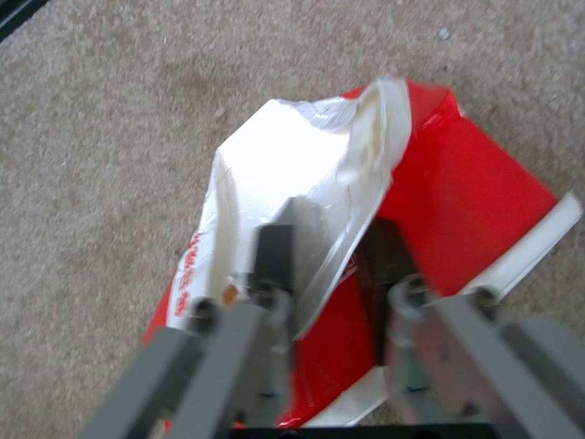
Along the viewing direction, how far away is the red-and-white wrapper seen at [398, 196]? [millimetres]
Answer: 121 mm.
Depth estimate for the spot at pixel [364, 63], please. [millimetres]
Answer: 154 mm.
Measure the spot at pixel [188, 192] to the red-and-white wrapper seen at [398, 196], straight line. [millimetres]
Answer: 102 mm.
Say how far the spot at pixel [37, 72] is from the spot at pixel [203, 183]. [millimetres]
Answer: 152 mm.
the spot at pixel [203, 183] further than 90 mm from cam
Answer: Yes.
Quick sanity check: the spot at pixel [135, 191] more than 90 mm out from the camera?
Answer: Yes.
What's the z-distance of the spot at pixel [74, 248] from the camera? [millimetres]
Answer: 170 mm.
